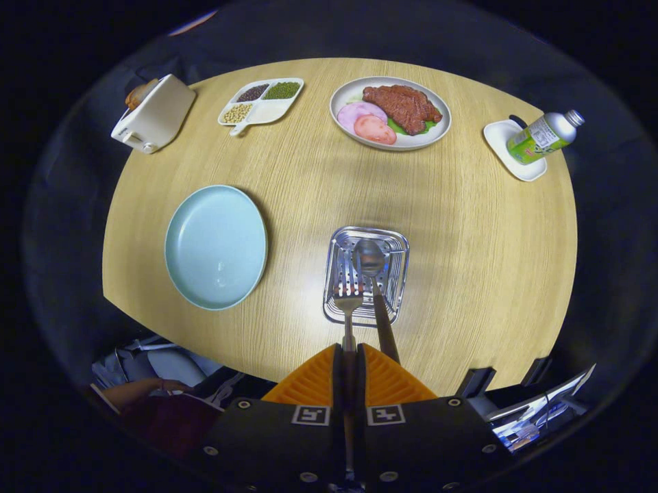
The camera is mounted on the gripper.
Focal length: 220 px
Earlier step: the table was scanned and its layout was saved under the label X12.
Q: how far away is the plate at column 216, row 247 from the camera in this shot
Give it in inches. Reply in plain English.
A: 12.8 inches from the camera.
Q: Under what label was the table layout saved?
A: The table layout was saved under the label X12.
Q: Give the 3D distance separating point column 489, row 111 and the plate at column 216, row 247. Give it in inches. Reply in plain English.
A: Approximately 22.8 inches.
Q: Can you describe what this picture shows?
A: A gripper with orange fingers reaches over a light wood table set with a metal tray holding cutlery, a blue dish, a plate of food, a divided dish of beans, a white toaster and a bottle.
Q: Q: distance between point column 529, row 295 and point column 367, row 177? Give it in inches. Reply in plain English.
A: approx 13.4 inches
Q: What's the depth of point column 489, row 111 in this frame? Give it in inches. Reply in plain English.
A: Its depth is about 10.9 inches.
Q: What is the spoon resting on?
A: The spoon is resting on a small metal tray.
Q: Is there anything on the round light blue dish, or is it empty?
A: The round light blue dish is empty.
